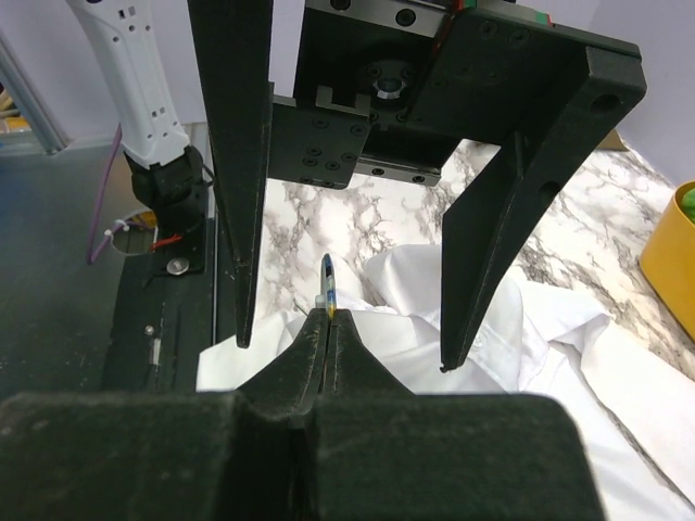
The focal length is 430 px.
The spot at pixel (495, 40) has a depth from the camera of 0.124 m.
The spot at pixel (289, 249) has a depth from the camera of 0.613 m.
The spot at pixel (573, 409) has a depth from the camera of 0.445 m.
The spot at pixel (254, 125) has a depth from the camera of 0.131 m.
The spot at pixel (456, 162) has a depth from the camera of 0.742 m.
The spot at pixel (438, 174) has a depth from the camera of 0.201 m.
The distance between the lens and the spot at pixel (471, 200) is 0.179 m.
